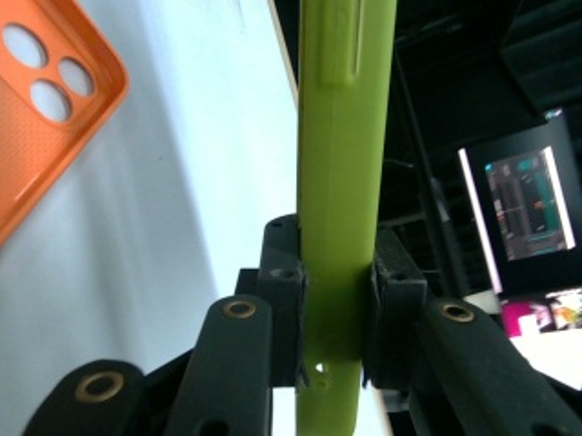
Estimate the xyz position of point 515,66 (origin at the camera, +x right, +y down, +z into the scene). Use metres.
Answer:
(0.863, -0.585, 1.524)

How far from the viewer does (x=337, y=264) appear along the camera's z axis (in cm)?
8.0

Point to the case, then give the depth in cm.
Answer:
(341, 164), 7.4 cm

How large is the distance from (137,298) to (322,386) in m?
0.107

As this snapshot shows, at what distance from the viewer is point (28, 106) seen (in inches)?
5.41

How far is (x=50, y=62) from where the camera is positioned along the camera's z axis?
151 millimetres

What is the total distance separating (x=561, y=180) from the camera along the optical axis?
131.8 centimetres

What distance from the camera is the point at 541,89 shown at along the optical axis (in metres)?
1.508

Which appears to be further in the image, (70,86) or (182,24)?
(182,24)

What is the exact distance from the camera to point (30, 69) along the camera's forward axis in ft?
0.468

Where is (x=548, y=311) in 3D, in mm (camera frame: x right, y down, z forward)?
(905, 330, 1395)

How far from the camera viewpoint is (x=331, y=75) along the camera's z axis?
2.74 inches

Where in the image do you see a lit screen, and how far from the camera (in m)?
(530,193), 1.350 m

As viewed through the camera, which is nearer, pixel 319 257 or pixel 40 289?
pixel 319 257

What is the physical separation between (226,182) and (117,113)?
9.0cm

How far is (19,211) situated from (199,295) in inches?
4.03

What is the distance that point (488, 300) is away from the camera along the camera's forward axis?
1331 mm

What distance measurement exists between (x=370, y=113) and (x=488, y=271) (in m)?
1.546

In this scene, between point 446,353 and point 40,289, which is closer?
point 446,353
